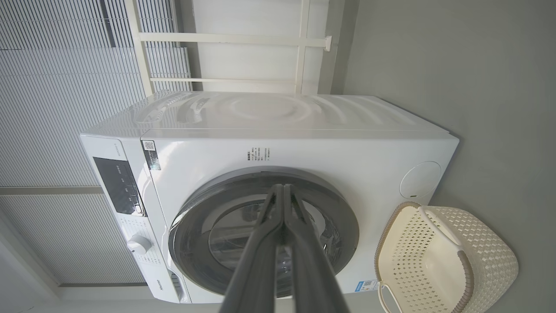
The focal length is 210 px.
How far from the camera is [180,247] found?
479mm

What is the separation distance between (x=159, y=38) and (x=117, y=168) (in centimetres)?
79.0

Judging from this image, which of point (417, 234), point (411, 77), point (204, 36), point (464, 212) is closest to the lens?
point (464, 212)

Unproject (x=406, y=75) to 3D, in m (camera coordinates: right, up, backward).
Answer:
(0.409, 0.247, -0.643)

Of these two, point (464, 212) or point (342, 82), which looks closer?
point (464, 212)

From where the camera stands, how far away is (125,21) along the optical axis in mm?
973

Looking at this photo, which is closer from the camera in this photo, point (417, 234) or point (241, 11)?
point (417, 234)

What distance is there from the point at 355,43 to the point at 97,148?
1.036 metres

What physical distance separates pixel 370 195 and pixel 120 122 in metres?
0.585

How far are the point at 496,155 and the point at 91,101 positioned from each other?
1614mm

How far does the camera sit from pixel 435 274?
0.539 meters

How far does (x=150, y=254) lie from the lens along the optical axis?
0.567 meters

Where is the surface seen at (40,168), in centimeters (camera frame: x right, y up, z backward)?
(-145.1, -8.2, -126.4)

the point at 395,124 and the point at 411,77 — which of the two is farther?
the point at 411,77

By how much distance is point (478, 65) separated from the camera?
1.371 ft

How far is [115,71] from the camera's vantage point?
1.062 m

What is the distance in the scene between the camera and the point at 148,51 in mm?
1034

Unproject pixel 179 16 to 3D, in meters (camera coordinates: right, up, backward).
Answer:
(-0.445, 0.652, -0.982)

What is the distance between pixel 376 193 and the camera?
49.8 cm

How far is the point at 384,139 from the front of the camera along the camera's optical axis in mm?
431

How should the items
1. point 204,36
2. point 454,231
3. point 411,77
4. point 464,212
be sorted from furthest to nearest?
point 204,36
point 411,77
point 464,212
point 454,231

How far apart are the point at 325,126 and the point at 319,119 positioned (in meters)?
0.047

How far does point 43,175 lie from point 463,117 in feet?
6.784
